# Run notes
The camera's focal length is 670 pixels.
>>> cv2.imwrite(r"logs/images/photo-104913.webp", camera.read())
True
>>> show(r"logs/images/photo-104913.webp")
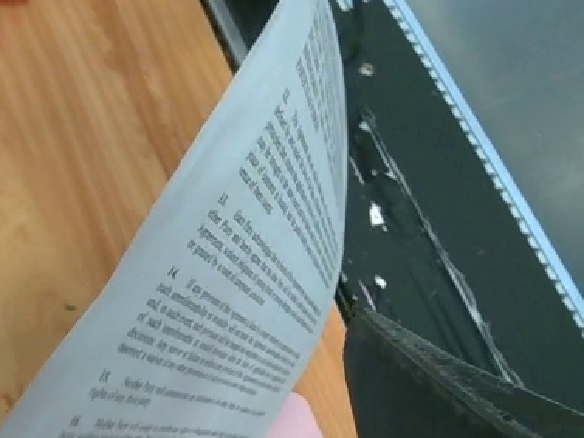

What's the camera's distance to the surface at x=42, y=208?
41.8 cm.
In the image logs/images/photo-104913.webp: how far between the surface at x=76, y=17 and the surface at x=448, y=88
26.7 cm.
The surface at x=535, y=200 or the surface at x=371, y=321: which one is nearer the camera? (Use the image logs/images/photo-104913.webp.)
The surface at x=371, y=321.
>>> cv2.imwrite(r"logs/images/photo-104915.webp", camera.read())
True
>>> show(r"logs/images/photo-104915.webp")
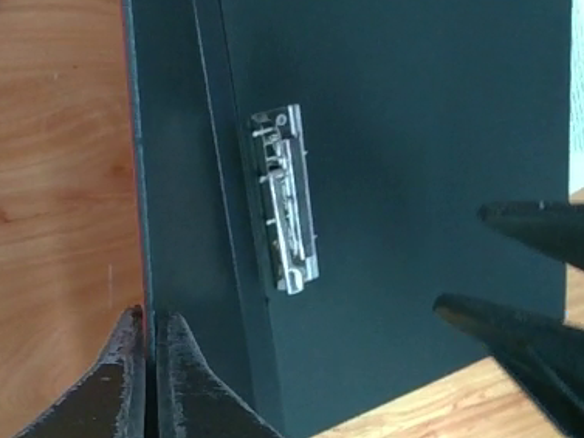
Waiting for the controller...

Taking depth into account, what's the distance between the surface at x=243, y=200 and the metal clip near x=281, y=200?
2.3 cm.
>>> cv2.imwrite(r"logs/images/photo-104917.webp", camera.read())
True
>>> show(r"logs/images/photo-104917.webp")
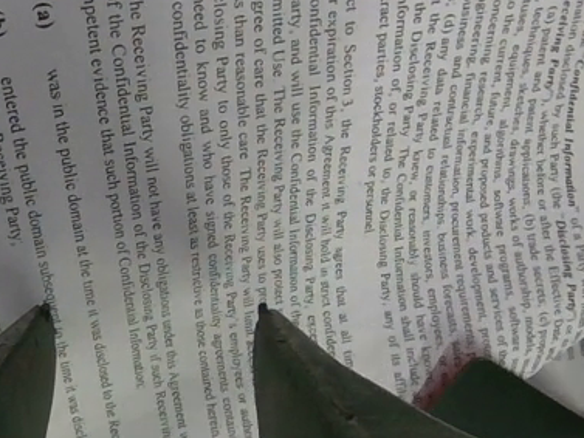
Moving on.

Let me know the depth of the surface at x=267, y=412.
12.8 cm.
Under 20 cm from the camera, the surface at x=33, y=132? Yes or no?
Yes.
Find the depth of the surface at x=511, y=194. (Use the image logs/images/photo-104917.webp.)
19.6 cm.
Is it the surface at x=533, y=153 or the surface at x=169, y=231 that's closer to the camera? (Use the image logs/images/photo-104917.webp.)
The surface at x=169, y=231.
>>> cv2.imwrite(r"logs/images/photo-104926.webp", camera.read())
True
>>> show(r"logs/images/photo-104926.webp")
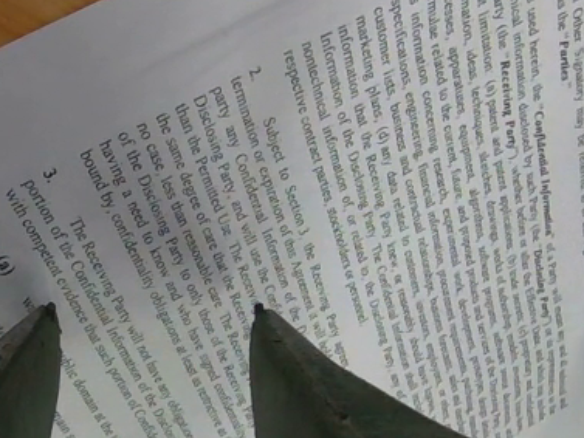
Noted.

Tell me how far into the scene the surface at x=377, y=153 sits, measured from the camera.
16.7 cm.
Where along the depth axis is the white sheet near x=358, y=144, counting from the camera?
16.3 cm.
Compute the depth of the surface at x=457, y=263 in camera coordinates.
19.4 cm.
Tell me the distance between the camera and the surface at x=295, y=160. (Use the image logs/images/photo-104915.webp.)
36.0 cm.
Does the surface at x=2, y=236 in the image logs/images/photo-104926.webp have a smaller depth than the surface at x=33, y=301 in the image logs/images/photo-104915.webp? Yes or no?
Yes.
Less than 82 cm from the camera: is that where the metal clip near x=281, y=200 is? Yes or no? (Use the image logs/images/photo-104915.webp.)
Yes.
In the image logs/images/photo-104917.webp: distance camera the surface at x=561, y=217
20.7 cm.
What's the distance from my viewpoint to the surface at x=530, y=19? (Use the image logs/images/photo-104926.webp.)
17.2 cm.
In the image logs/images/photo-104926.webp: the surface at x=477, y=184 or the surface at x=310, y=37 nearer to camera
The surface at x=310, y=37.
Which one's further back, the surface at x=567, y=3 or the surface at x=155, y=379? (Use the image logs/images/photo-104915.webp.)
The surface at x=567, y=3.
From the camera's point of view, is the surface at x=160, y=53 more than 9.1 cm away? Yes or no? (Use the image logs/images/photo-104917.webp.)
Yes.
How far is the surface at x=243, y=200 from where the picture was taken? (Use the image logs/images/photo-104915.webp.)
34.5 cm.
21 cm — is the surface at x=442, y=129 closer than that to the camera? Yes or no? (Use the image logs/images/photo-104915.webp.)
No.
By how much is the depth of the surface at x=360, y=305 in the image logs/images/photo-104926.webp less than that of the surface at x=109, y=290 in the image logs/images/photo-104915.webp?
14.4 cm.
